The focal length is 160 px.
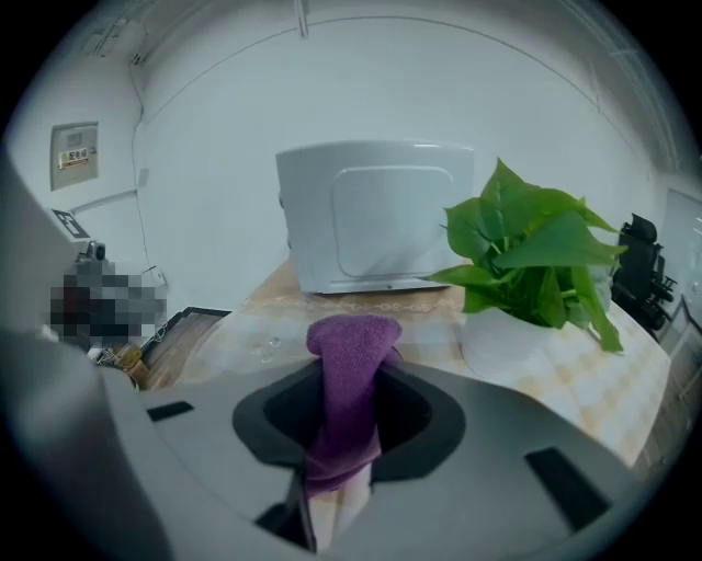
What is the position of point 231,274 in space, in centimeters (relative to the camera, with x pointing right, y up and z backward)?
(-97.8, 3.0, -119.1)

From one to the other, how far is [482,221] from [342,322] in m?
0.146

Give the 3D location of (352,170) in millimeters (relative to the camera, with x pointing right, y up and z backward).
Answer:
(2, 146, -201)

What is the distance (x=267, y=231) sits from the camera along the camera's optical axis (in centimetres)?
100.9

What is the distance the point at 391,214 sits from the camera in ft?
0.743

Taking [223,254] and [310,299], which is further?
[223,254]

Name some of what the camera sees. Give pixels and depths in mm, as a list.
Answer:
- soft purple terry cloth [352, 335]: 92 mm

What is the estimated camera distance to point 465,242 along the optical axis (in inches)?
5.47

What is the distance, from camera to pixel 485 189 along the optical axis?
11.7 centimetres

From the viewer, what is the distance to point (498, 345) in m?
0.110

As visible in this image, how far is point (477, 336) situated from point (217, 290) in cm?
178.6

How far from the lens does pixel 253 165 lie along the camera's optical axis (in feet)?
2.667

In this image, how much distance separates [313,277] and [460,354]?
0.811ft

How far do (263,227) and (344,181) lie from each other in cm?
99.1

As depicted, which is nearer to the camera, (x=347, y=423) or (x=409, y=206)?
(x=347, y=423)

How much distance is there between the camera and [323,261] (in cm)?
26.7

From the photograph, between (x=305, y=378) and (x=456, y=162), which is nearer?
(x=305, y=378)

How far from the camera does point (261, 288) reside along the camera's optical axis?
0.363m
